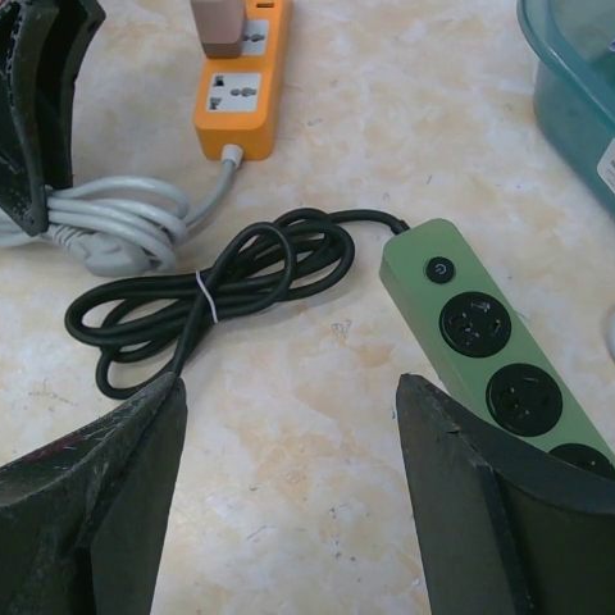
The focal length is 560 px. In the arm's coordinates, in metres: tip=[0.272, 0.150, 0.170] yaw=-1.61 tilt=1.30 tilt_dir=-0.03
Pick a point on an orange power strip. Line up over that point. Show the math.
Orange power strip: at (235, 115)
Spot straight below the gripper: (311, 476)
Gap right in the image ~ -0.047 m
Gap up in the image ~ 0.216 m
Image right, in the arm's axes = (cos(yaw), sin(yaw)) = (cos(-1.61), sin(-1.61)) = (-0.039, -0.999)
Image up, in the arm's axes = (-sin(yaw), cos(yaw)) = (0.999, -0.039)
Move = gap right * image right + gap up * image up = -0.047 * (-0.039, -0.999) + 0.216 * (0.999, -0.039) = (0.218, 0.039) m
New position = tip + move = (0.272, 0.150) + (0.218, 0.039) = (0.490, 0.189) m
Distance to move = sqrt(0.218**2 + 0.039**2) = 0.221 m
Lined up to begin with (within 0.02 m)? 0.221 >= 0.02, so no
